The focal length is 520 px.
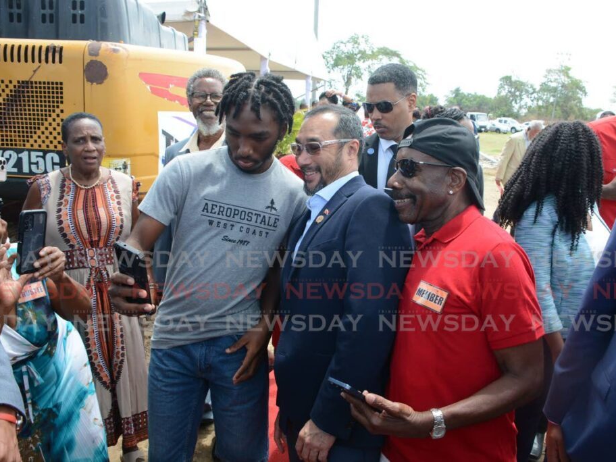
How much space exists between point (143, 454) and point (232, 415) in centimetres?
134

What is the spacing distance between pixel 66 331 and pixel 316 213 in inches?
54.2

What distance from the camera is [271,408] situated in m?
3.87

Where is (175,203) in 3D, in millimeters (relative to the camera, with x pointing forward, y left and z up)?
(2283, 575, 119)

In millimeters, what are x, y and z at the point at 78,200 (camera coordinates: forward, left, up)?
(3213, 1395, 183)

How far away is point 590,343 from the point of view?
1.80m

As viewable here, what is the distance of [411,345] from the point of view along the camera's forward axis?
1.82 meters

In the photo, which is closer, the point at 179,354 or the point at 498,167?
the point at 179,354

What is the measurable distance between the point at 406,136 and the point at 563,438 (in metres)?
1.27

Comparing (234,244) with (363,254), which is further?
(234,244)

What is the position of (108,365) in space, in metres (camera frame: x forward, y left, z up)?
(3.23, 1.22, -0.82)

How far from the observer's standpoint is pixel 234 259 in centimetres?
231

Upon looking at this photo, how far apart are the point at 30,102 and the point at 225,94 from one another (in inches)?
132

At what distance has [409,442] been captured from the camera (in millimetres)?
1832

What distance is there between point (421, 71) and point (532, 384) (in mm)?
54677

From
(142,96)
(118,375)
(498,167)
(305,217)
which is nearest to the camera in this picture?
(305,217)

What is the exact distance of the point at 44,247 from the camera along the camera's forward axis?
2.29 m

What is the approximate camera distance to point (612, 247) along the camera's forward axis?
1755 mm

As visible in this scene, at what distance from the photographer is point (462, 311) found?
66.5 inches

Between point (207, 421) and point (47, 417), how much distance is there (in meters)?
1.51

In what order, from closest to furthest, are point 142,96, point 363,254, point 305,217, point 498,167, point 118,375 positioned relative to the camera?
point 363,254 → point 305,217 → point 118,375 → point 142,96 → point 498,167

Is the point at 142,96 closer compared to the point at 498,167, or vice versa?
the point at 142,96

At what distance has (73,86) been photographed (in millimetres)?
4837
